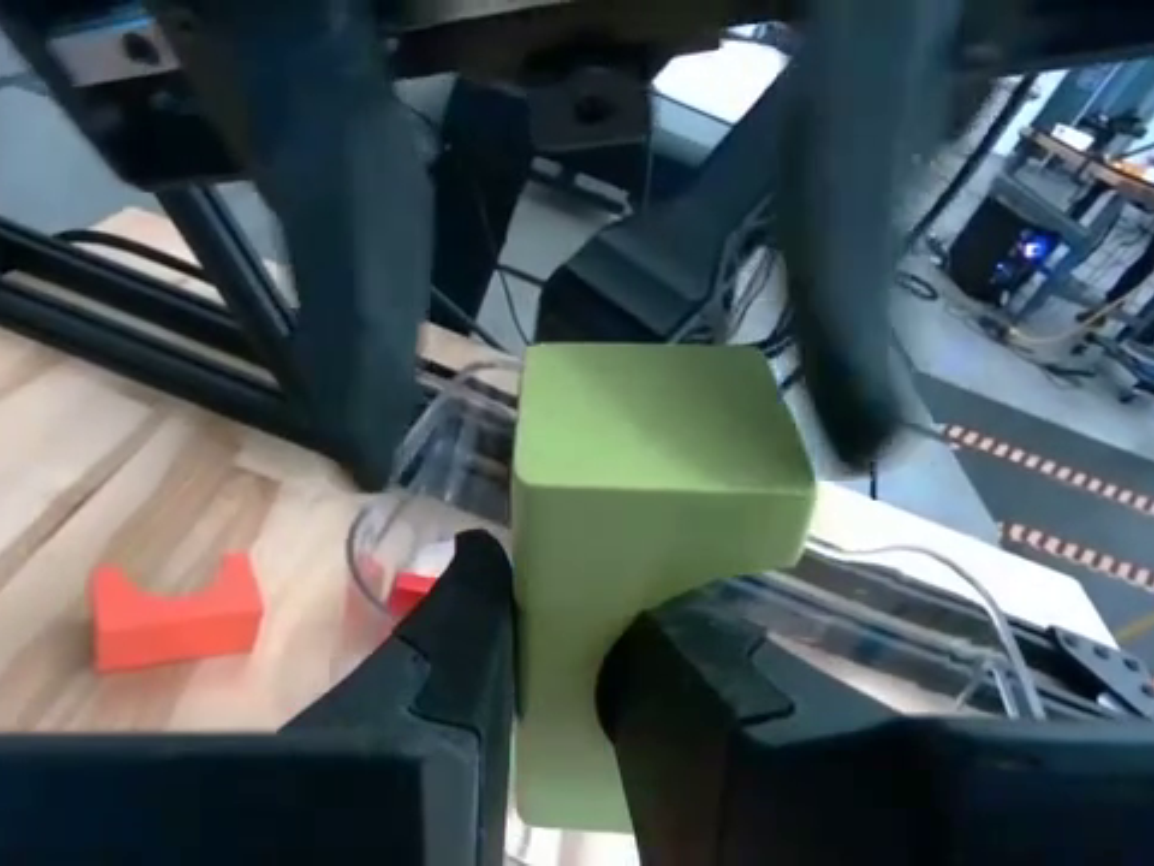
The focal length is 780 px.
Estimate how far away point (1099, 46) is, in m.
0.115
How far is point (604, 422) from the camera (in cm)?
8.4
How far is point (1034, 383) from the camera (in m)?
3.575
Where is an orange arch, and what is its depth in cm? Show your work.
Position in the image: (176, 609)
Edge pixels: (93, 619), (263, 603)
Size in the image = √((263 − 93)² + (619 − 603)²) = 171 px
Actual size ≈ 6.1 cm
Distance = focal length × actual size / size in the image = 780 × 6.1 / 171 = 27.8 cm
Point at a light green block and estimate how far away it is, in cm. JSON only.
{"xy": [652, 491], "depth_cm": 7.4}
